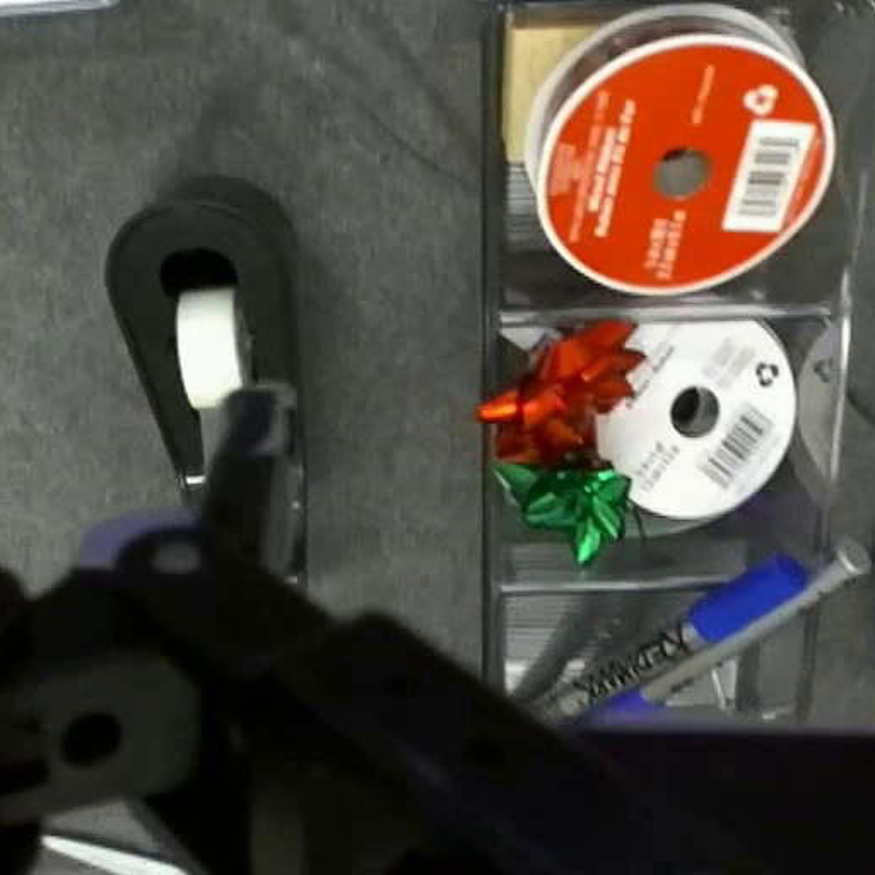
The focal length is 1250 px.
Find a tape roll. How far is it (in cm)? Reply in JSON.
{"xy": [212, 328], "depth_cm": 44.1}
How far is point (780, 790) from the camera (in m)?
0.090
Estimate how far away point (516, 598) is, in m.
0.540
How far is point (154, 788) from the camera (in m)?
0.115
